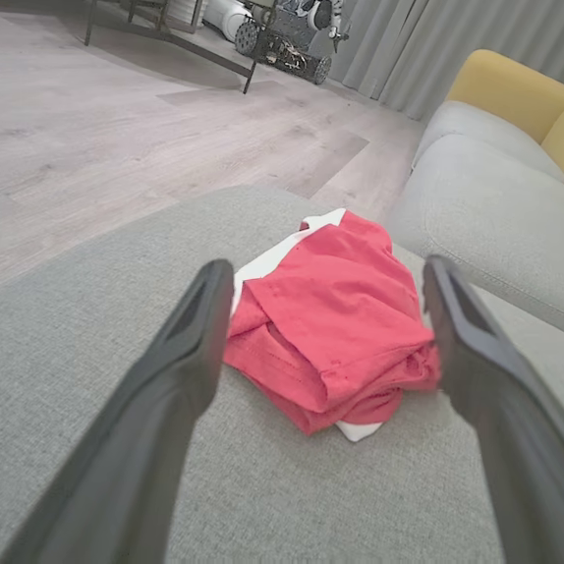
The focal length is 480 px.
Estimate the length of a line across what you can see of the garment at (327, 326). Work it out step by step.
Physical size ≈ 14.8 cm
Edges: (271, 248), (390, 415)
Apparent size = √((390 - 271)² + (415 - 248)²) = 205 px
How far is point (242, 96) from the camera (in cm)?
231.3
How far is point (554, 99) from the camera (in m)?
2.712
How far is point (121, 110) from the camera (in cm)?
156.1
